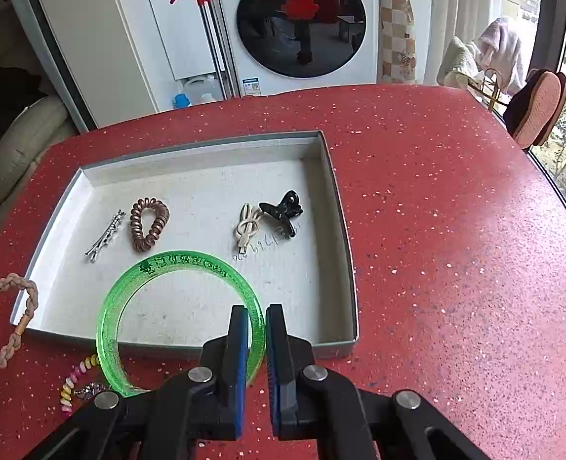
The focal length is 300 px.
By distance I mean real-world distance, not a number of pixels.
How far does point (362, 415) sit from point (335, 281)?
16.1cm

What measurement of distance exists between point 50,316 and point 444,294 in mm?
354

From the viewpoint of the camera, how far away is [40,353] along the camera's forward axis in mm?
198

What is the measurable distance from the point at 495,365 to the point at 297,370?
19.1cm

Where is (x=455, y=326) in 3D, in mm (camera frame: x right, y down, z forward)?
(132, 71, 196)

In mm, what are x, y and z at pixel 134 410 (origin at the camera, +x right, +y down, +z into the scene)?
(-38, 47, 62)

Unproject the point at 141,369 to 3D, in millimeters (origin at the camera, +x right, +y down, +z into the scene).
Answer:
(-105, 106, 193)

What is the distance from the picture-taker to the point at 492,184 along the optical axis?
0.917 ft

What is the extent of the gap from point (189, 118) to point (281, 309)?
0.38m

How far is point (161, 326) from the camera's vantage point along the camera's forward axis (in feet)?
0.70

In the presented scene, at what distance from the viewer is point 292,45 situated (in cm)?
103.4

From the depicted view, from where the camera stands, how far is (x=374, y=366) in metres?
0.19

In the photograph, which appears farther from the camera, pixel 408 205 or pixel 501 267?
pixel 408 205

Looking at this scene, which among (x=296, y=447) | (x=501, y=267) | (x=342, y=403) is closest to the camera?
(x=342, y=403)

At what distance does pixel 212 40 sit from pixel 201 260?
0.97 metres

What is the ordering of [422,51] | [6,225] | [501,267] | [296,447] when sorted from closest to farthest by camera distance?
[296,447] → [501,267] → [6,225] → [422,51]

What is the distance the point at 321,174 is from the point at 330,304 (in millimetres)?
135

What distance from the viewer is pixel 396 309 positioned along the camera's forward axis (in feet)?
0.69

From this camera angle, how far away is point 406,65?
112.8cm

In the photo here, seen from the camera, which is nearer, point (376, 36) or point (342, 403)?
point (342, 403)

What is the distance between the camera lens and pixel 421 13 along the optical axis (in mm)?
973

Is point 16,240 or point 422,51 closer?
point 16,240

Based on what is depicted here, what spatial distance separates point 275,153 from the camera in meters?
0.31
